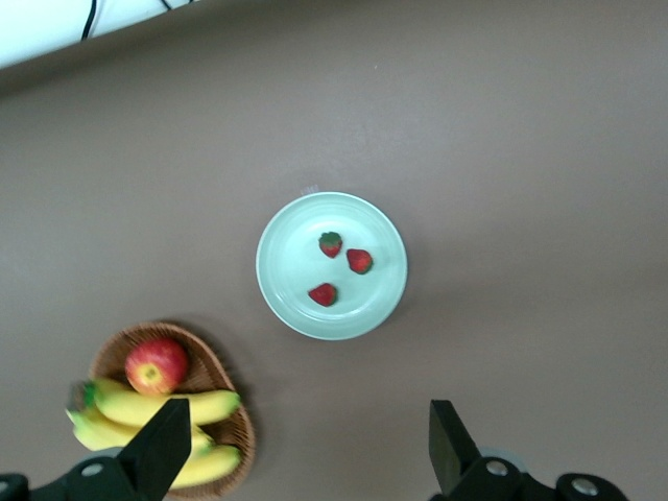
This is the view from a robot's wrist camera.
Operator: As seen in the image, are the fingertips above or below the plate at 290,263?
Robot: Below.
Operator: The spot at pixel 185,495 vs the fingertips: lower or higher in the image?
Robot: Lower.
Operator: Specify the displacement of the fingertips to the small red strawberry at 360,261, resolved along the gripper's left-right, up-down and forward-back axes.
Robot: 1.6 inches to the right, 0.9 inches up and 14.3 inches forward.
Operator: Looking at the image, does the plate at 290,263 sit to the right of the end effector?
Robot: No.
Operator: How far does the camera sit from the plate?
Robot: 21.6 inches.
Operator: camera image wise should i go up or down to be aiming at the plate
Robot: Up.
